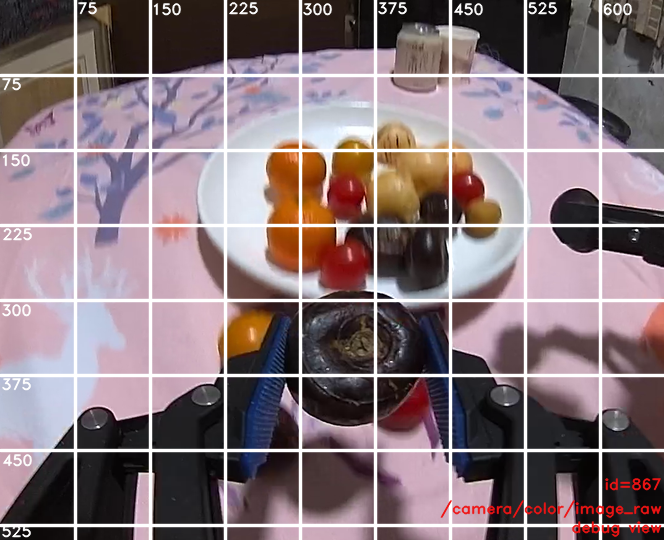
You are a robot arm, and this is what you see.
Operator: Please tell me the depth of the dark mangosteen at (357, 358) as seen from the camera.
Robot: I'd say 4.1 inches.
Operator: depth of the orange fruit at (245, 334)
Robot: I'd estimate 7.4 inches.
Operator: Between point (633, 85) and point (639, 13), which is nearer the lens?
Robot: Point (639, 13) sits closer.
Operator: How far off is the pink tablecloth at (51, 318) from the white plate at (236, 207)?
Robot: Roughly 6.7 inches in a straight line.
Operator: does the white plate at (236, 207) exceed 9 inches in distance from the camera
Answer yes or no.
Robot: Yes
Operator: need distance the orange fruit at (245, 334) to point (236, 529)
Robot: Roughly 4.0 inches.
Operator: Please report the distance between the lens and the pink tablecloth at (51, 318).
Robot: The pink tablecloth at (51, 318) sits about 8.6 inches away.
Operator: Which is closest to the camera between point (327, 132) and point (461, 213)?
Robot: Closer: point (461, 213)
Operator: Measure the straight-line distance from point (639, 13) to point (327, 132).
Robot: Best guess: 57.3 inches.
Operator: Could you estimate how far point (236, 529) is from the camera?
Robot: Looks like 5.9 inches.
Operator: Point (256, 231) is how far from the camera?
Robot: Depth: 10.9 inches.
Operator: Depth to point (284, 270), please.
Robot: It's about 9.7 inches away.
